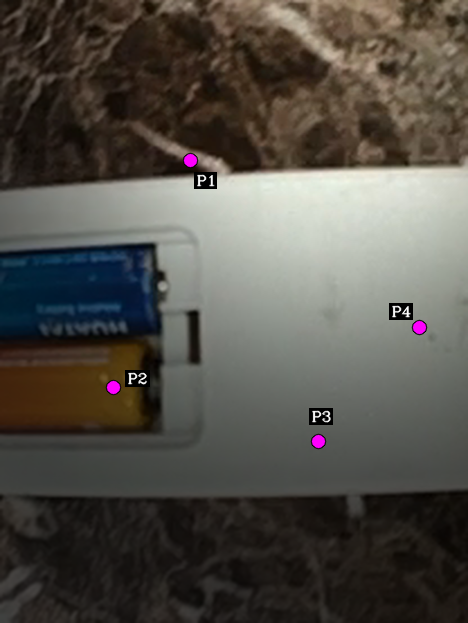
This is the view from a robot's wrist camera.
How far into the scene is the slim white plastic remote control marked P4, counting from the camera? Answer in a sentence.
It's roughly 3.1 in from the lens.
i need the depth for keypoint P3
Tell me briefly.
Around 3.1 in.
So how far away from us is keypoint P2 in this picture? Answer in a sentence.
The camera is 3.3 in from keypoint P2.
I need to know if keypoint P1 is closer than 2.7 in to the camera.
Nope
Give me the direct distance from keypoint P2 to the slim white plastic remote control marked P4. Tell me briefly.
About 1.3 in.
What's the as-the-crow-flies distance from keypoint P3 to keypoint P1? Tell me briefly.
Just about 3.3 in.
